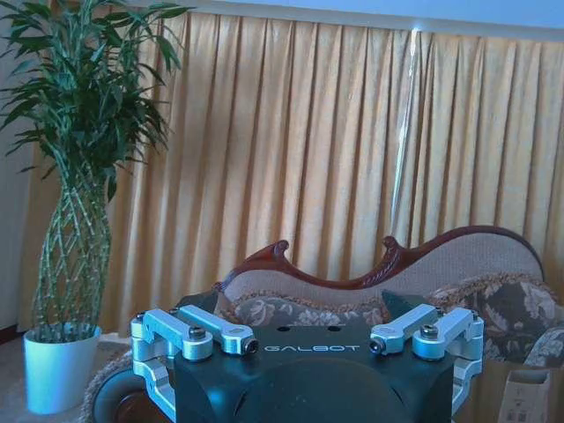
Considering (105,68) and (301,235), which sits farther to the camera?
(301,235)

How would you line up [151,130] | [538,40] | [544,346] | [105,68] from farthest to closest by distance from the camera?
[538,40] > [151,130] > [105,68] > [544,346]

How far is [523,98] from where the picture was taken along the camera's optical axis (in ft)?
7.551

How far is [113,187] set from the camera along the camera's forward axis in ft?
6.138

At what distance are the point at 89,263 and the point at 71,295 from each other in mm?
202

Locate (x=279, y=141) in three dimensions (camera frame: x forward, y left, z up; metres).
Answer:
(2.341, 0.022, 0.501)

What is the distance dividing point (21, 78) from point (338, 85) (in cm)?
204.1

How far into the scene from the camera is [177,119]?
7.706 ft

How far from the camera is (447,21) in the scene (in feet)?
7.087

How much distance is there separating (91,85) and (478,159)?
2338mm

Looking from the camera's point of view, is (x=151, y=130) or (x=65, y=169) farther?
(x=151, y=130)

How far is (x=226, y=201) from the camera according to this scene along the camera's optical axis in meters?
2.362

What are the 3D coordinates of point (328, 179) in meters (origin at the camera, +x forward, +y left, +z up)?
(2.324, -0.302, 0.244)

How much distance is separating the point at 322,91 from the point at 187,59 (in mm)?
937

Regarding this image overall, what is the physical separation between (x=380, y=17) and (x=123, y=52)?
1.557 m

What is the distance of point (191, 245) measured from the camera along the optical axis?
2377mm

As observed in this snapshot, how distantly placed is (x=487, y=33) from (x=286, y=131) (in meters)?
1.476

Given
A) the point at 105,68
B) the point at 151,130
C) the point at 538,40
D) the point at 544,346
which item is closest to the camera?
the point at 544,346

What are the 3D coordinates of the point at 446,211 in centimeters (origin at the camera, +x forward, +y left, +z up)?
(234.8, -110.9, 2.6)

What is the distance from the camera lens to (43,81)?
5.069 ft

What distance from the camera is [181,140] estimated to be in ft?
7.711

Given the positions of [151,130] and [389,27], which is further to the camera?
[389,27]

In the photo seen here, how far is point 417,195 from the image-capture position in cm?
231.2
